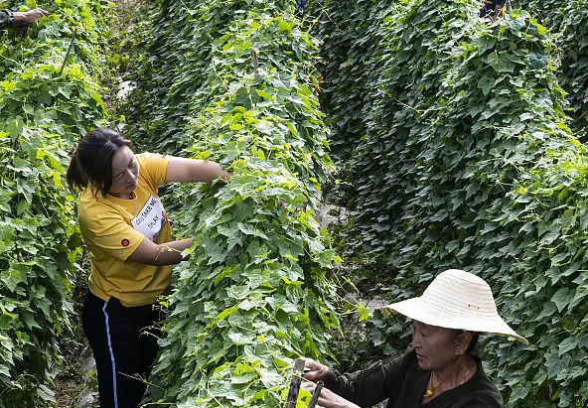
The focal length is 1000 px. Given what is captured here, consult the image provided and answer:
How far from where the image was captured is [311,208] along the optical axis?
521 cm

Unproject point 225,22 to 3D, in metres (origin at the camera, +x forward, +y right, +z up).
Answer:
(8.58, -0.57, 1.53)

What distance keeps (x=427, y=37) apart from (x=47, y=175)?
11.5ft

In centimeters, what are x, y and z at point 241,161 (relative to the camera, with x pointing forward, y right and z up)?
(500, -26, 21)

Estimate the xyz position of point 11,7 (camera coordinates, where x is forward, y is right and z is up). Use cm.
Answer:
(1114, -309, 214)

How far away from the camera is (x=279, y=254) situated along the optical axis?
4.65 meters

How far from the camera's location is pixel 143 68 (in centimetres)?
1107

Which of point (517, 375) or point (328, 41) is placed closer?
point (517, 375)

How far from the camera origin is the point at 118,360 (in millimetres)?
4878

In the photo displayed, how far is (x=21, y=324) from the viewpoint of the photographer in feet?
16.8

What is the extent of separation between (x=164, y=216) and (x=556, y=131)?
2508 millimetres

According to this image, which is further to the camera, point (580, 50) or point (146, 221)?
point (580, 50)

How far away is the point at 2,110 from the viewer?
22.6 ft

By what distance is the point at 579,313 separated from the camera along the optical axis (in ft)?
16.3

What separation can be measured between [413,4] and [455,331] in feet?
16.5

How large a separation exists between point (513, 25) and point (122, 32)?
7419 mm

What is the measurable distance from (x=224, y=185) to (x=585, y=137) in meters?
5.22

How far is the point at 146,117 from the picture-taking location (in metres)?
9.89

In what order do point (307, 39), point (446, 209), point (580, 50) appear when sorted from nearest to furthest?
point (446, 209) < point (307, 39) < point (580, 50)

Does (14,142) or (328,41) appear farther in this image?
(328,41)

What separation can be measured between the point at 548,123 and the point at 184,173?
247cm

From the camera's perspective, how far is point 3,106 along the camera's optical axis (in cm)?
684

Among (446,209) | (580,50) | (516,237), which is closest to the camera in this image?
(516,237)
